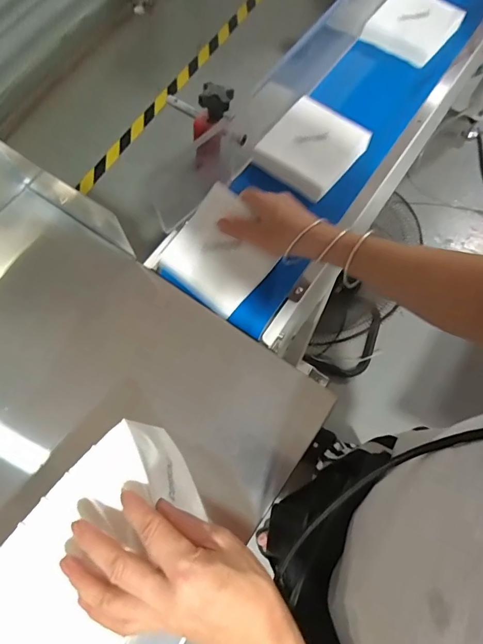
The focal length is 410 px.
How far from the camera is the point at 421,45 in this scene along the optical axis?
71.1 centimetres

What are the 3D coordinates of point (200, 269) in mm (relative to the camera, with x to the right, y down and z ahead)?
(-51, -64, 505)

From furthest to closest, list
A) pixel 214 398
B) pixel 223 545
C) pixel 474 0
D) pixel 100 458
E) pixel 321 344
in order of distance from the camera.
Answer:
pixel 321 344
pixel 474 0
pixel 214 398
pixel 100 458
pixel 223 545

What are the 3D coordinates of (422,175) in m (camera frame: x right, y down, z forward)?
(0.652, -0.528, 1.475)

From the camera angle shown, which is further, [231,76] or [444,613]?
[231,76]

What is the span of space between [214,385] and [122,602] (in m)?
0.232

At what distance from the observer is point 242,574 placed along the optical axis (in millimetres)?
275

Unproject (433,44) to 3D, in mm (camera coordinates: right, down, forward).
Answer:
(334, -481, 712)

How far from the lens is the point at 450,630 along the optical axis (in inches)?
7.28

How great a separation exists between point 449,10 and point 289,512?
2.579ft

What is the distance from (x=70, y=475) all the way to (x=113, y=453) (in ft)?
0.115

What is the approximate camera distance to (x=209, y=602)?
259 millimetres

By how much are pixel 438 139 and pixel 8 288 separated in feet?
5.119

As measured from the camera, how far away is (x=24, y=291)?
0.666 meters

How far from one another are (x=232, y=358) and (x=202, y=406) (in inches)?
2.52

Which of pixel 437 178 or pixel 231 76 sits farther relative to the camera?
pixel 231 76

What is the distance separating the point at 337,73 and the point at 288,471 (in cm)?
61.4

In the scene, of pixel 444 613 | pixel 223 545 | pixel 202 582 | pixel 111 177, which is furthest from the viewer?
pixel 111 177

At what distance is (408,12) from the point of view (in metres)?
0.662

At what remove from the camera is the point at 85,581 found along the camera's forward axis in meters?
0.280

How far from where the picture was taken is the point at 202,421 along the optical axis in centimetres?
45.6

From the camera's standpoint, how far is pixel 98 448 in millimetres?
334

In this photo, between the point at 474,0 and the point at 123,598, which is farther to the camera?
the point at 474,0
